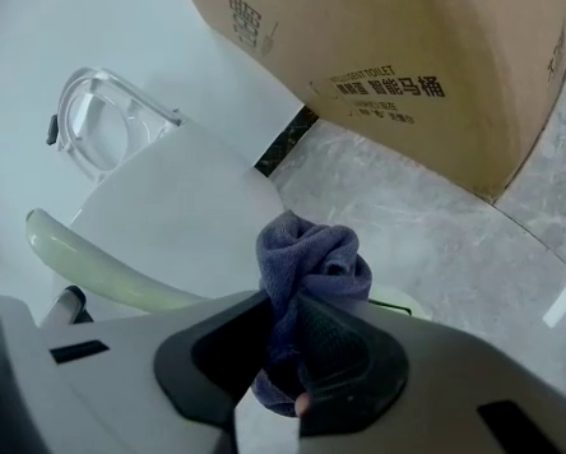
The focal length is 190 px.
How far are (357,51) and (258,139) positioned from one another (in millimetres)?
722

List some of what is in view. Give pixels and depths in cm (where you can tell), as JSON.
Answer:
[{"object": "handle", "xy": [121, 264]}, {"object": "cloth", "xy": [311, 256], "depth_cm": 11.1}]

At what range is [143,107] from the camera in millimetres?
425

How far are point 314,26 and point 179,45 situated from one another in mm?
741

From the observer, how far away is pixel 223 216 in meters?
0.391

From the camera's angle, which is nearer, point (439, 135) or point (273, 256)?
point (273, 256)

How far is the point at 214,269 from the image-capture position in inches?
12.28

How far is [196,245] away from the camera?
30.3 centimetres

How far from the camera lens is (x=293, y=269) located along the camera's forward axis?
0.108 metres

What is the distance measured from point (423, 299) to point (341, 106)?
0.425 m

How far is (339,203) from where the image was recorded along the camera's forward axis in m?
0.460

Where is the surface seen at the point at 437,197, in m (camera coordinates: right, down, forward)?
(0.258, -0.041, 0.266)

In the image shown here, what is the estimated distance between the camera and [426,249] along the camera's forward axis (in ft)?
0.839

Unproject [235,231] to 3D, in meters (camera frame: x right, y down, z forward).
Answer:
(-0.097, 0.010, 0.389)

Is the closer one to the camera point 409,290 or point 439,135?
point 439,135

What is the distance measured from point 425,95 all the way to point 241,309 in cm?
25.5

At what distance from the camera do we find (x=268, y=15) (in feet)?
0.617

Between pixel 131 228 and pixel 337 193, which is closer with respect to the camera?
pixel 131 228
